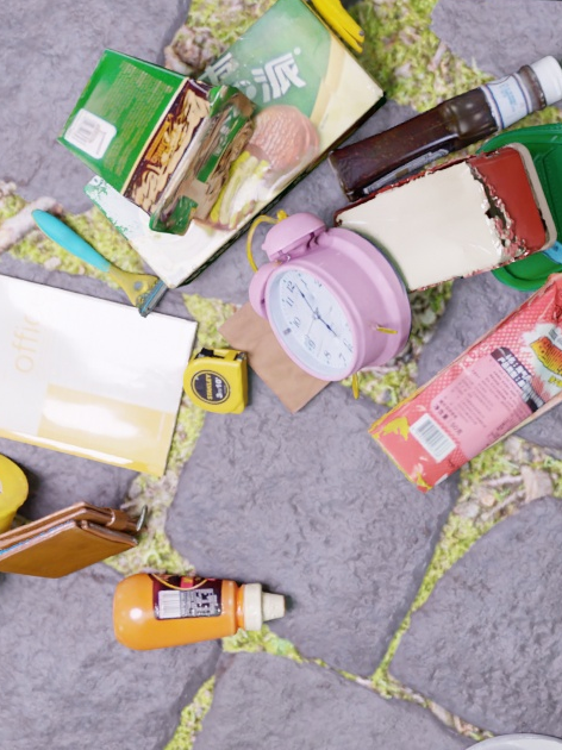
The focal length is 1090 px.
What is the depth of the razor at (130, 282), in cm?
94.1
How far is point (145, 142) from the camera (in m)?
0.766
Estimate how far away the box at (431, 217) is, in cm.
83.9
